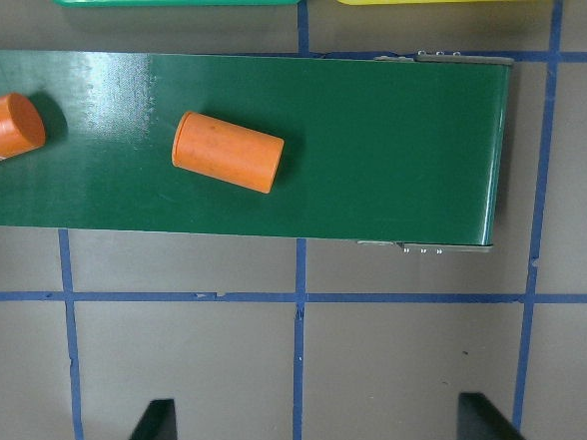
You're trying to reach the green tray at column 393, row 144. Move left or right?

From the hand's current position, the green tray at column 393, row 144 is to the right.

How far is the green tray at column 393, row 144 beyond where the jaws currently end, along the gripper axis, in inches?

Along the gripper's pointing direction, the green tray at column 393, row 144 lies ahead of the fingertips by 9.6 inches.

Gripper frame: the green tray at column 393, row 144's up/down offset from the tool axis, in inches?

In the tool frame, the up-or-down offset from the tool line to the green tray at column 393, row 144 is 4.4 inches up.

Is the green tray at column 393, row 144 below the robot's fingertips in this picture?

No.

